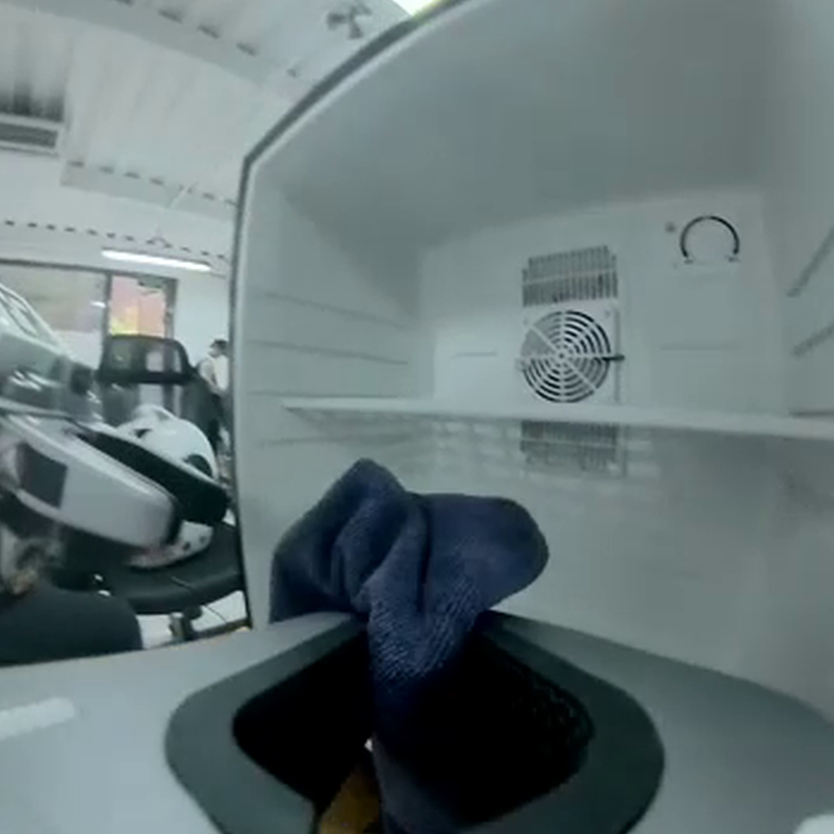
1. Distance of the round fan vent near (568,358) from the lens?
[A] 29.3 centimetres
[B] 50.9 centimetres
A
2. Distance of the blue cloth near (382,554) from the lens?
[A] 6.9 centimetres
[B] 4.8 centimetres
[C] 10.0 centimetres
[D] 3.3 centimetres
C
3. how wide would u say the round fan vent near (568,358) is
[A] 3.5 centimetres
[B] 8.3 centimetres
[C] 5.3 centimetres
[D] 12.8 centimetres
B
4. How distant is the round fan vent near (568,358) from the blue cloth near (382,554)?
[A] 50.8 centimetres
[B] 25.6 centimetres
B
